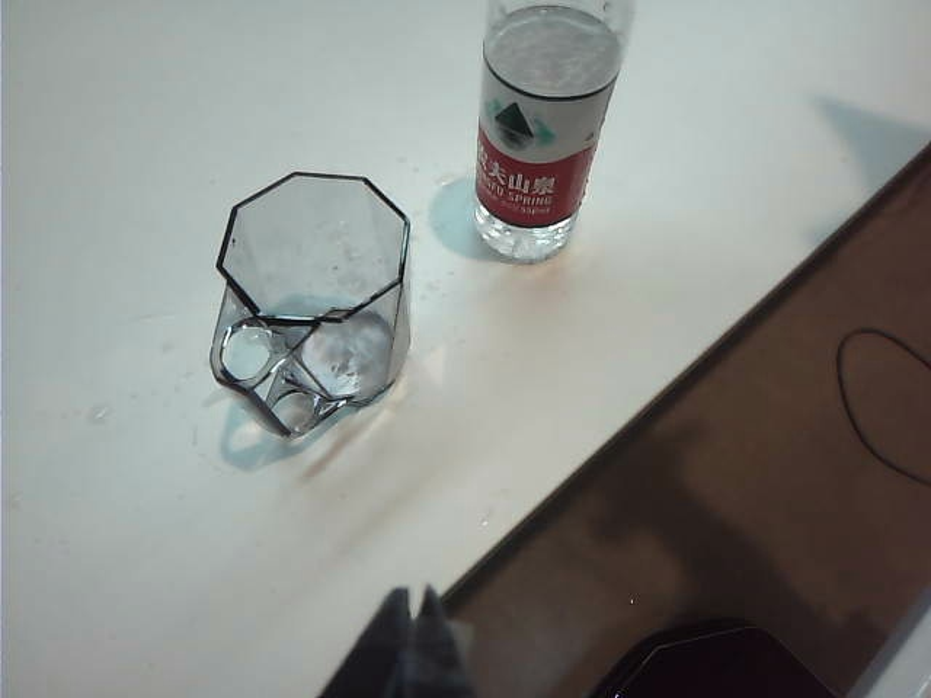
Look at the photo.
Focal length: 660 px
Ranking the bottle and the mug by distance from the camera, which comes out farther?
The mug, I'd say.
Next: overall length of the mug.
13.4 cm.
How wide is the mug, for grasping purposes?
Probably around 8.1 cm.
